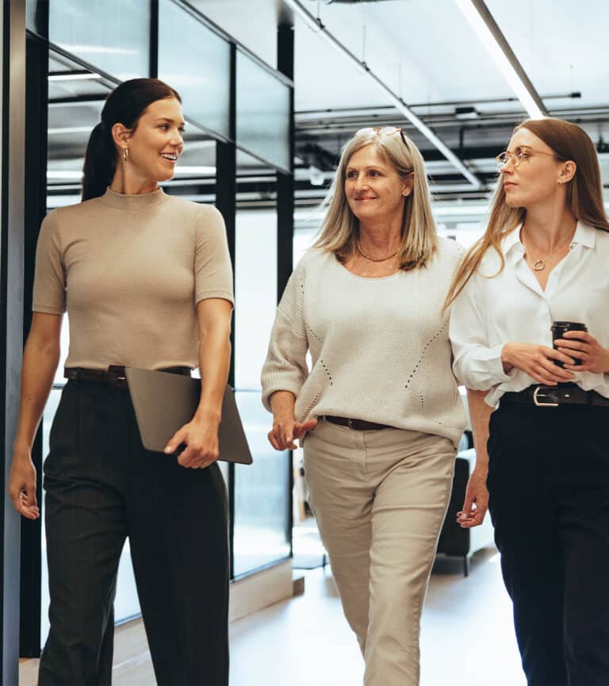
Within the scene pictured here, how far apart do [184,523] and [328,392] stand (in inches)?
22.8

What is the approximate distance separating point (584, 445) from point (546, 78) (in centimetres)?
714

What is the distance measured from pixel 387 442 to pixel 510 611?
3.18m

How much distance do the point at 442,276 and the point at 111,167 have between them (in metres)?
0.87

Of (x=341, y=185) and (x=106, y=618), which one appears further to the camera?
(x=341, y=185)

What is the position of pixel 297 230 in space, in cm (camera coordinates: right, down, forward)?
(-10, -166, 1585)

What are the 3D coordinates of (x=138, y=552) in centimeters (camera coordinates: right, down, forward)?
(-36, 46, 234)

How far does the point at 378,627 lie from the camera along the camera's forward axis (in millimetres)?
2494

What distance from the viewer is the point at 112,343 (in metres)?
2.32

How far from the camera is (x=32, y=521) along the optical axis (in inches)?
146

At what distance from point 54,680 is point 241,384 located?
3.56m

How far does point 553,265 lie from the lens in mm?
2576

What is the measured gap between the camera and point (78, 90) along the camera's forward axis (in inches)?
156

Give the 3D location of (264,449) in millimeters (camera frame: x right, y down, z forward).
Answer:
(-222, 589, 5957)

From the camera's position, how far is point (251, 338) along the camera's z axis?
5.86 metres

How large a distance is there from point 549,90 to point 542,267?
7285 millimetres

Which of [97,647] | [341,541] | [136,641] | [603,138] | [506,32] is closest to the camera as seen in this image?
[97,647]

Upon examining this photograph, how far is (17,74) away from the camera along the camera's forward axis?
110 inches

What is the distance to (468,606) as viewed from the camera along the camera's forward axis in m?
5.64

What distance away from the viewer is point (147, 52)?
450 cm

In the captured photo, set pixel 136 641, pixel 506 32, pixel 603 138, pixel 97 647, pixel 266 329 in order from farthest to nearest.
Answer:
pixel 603 138 > pixel 506 32 > pixel 266 329 > pixel 136 641 > pixel 97 647

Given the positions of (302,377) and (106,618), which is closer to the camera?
(106,618)

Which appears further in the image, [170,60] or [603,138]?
[603,138]
